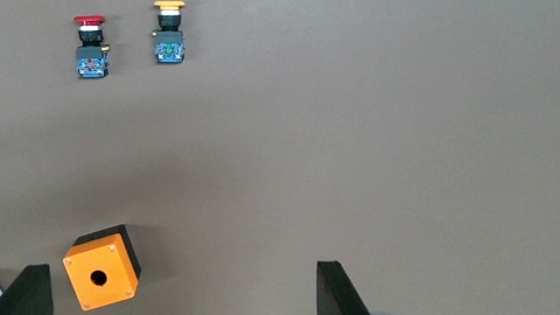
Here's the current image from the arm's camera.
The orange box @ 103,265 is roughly 88 mm across.
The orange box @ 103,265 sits 572 mm from the camera.
